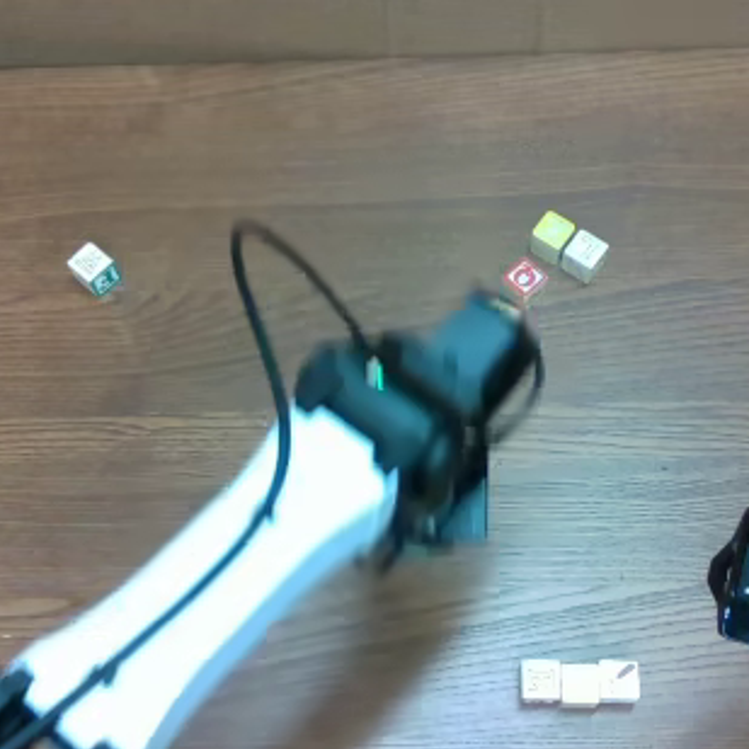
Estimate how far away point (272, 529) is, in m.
0.479
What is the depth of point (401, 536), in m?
0.697
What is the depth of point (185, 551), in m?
0.469
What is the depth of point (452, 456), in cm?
54.4
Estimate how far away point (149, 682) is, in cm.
43.4
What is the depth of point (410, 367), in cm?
59.6
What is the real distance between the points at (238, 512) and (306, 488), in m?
0.032
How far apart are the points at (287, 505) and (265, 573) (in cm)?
3.4
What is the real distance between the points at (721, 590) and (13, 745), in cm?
35.6
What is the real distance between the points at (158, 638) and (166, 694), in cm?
2.3
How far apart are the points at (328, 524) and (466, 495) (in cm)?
22.3
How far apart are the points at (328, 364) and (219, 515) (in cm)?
9.7
